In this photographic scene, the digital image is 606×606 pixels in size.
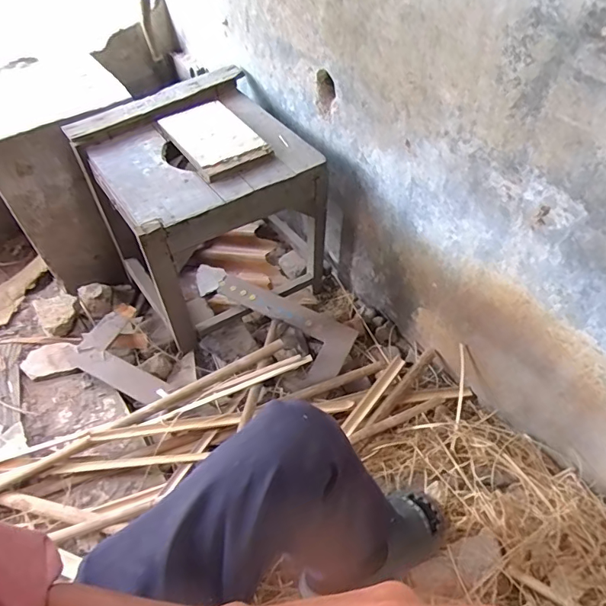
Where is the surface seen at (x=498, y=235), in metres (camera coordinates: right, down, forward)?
(0.324, -0.113, 0.788)

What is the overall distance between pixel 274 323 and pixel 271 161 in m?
0.373

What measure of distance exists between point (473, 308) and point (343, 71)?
20.41 inches

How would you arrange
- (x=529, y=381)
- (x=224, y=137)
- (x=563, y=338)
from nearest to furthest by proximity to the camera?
(x=563, y=338), (x=529, y=381), (x=224, y=137)

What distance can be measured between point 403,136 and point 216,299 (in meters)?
0.674

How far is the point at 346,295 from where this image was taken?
1265 millimetres

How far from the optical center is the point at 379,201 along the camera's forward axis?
1004mm

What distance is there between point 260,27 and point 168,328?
2.398 feet

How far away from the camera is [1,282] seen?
1.343 m

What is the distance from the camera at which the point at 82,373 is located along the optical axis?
111.4 centimetres

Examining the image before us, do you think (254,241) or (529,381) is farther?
(254,241)

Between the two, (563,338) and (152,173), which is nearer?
(563,338)

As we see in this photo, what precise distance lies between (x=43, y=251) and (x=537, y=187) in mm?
1133

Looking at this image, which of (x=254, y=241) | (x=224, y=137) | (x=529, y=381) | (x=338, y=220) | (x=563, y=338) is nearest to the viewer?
(x=563, y=338)

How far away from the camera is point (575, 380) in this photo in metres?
0.803

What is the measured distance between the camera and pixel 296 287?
4.048ft

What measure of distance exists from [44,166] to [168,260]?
1.327ft

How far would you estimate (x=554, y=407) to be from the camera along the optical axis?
0.881 metres

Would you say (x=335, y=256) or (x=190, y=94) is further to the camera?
(x=335, y=256)

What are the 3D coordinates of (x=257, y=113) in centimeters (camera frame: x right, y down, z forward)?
(-10.5, -43.7, 108.6)

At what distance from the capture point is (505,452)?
961mm

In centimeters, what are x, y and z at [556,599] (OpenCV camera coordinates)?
(40.9, 47.9, 77.1)

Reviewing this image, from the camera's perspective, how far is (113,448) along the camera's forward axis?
1008mm
